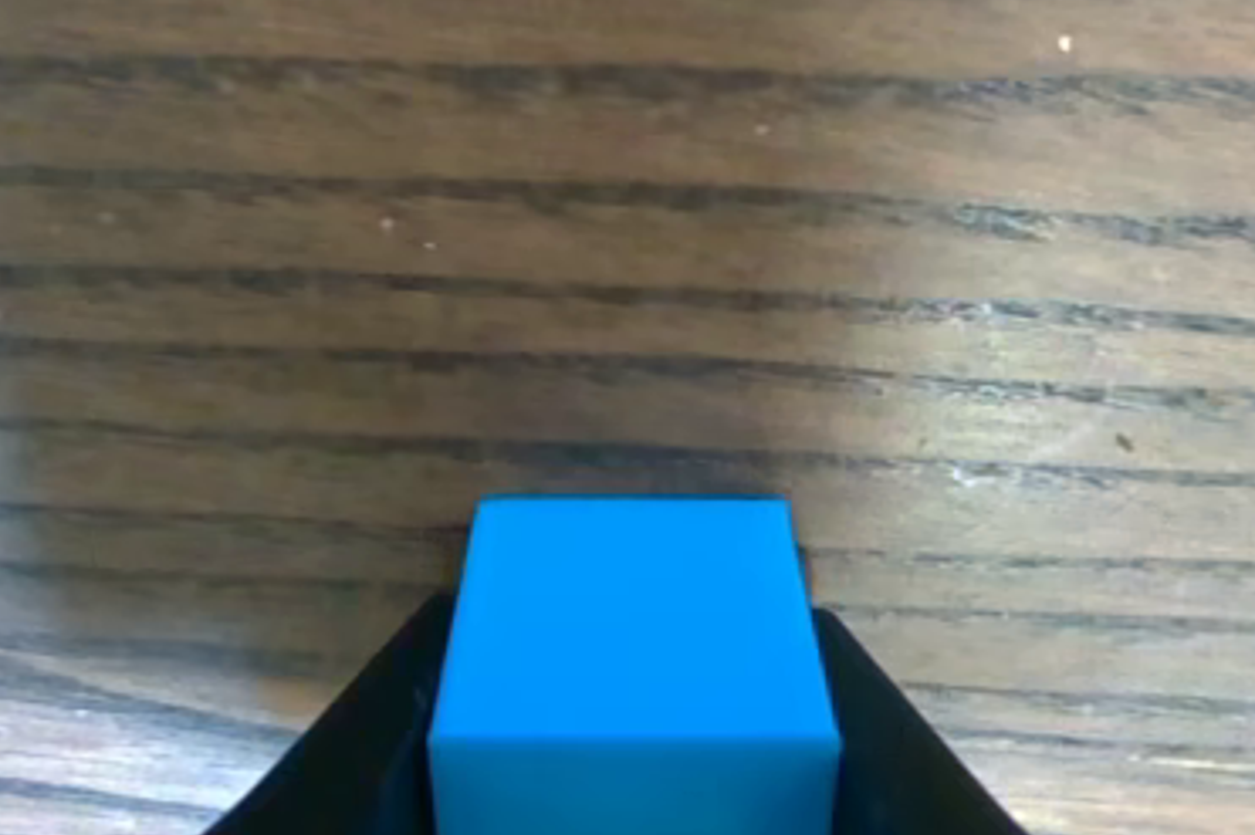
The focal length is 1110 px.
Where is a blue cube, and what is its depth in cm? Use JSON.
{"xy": [634, 745], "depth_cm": 7.2}
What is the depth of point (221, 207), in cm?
8.3
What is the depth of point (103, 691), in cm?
10.1
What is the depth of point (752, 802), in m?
0.073
